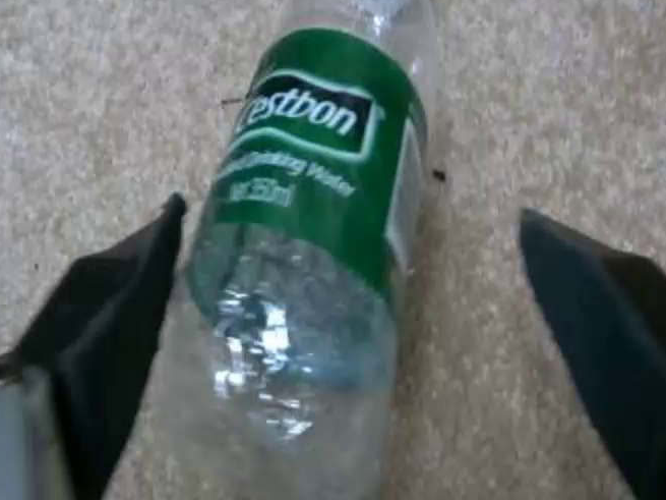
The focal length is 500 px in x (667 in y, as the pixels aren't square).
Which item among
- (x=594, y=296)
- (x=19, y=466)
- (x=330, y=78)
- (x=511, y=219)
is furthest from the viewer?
(x=511, y=219)

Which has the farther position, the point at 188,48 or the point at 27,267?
the point at 188,48

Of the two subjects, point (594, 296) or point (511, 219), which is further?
point (511, 219)

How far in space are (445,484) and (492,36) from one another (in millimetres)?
143

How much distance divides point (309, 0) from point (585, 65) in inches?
4.72

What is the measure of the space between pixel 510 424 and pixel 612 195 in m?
0.08

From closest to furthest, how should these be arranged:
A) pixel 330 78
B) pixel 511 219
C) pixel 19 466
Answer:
pixel 19 466
pixel 330 78
pixel 511 219

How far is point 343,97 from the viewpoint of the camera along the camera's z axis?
0.13 m

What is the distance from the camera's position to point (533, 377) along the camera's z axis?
6.19 inches

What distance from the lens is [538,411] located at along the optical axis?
6.02 inches

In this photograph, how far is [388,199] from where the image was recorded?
130mm

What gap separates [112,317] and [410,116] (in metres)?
0.09

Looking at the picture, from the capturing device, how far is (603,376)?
0.315 feet

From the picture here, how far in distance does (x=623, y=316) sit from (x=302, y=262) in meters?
0.07

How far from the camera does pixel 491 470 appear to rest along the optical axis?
147 mm

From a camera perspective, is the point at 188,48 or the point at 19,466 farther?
the point at 188,48

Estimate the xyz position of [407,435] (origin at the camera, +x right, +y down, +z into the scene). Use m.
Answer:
(0.022, 0.042, 0.152)

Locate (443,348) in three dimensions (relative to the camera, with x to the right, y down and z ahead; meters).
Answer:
(0.036, 0.024, 0.162)

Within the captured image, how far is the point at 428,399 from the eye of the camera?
6.14 inches

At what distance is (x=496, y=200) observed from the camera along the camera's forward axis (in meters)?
0.18

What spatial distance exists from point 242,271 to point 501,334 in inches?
3.60

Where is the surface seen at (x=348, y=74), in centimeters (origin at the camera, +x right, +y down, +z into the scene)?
(0.4, -3.7, 13.8)

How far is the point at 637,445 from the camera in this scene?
0.09m
